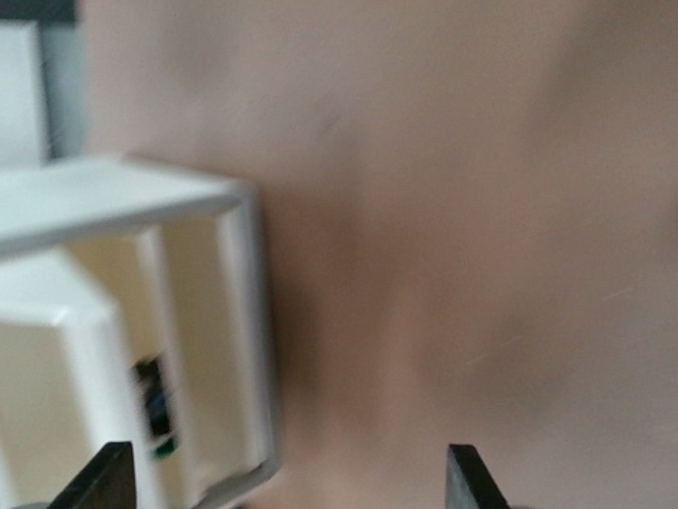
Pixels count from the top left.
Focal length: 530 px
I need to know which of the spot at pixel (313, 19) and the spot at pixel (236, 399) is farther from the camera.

The spot at pixel (236, 399) is farther.

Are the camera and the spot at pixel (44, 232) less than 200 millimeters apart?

No.

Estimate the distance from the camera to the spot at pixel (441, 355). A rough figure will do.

301 millimeters from the camera.

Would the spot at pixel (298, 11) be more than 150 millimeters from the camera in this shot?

Yes.

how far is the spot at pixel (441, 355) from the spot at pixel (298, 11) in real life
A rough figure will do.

About 231 millimeters apart.

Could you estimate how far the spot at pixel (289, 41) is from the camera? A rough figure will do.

Approximately 352 millimeters.

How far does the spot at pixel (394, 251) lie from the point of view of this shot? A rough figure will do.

Roughly 314 millimeters from the viewpoint.

